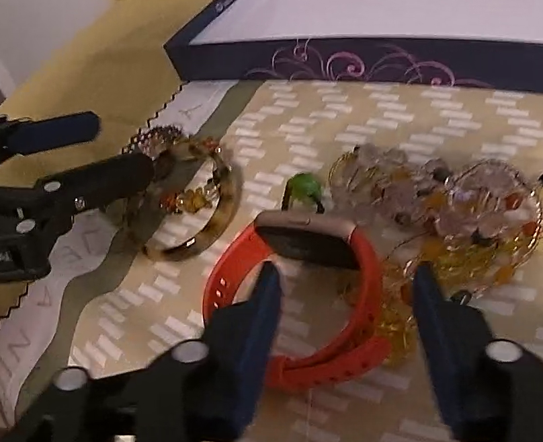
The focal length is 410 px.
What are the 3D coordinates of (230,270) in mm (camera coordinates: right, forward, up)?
(-17, 164, -20)

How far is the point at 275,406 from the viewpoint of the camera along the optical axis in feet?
0.431

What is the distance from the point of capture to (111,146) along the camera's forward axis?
27.5 centimetres

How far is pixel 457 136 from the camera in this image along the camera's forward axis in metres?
0.176

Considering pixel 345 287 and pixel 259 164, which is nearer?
pixel 345 287

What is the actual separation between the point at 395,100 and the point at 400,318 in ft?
0.407

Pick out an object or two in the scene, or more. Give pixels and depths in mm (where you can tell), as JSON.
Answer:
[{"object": "tortoiseshell bangle", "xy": [220, 221]}, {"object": "dark blue tray", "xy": [409, 68], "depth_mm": 200}, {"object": "orange watch", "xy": [305, 245], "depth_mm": 152}, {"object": "green ring", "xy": [305, 186]}]

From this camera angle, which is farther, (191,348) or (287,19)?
(287,19)

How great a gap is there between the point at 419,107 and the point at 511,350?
0.152 m

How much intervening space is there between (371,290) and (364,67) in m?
0.139

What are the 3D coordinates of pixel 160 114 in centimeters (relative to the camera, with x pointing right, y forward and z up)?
(-8.0, 27.9, 7.2)

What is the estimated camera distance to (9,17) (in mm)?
925

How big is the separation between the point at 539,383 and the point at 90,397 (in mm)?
88

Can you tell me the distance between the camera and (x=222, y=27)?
1.018 ft

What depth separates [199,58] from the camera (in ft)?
0.884

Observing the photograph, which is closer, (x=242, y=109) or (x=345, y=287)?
(x=345, y=287)

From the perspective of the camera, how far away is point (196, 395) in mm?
77

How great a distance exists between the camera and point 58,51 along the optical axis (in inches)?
19.71
